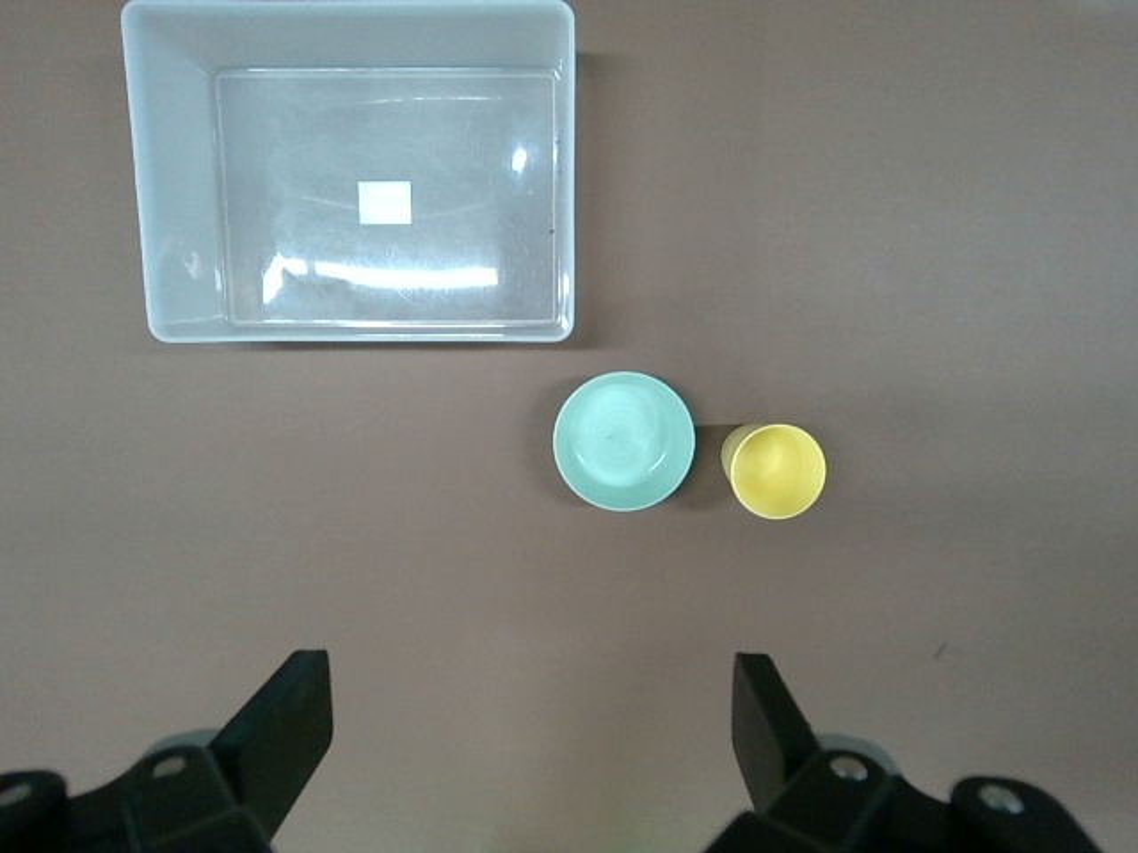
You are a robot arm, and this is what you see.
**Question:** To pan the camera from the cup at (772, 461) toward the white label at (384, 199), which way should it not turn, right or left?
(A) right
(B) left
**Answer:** (A) right

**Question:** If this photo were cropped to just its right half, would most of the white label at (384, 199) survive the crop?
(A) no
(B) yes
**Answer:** (A) no

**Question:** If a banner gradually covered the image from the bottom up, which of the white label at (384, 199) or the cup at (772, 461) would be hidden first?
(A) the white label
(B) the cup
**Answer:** (B) the cup

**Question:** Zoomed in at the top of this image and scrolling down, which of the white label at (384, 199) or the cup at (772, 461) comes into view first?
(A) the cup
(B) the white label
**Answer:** (B) the white label

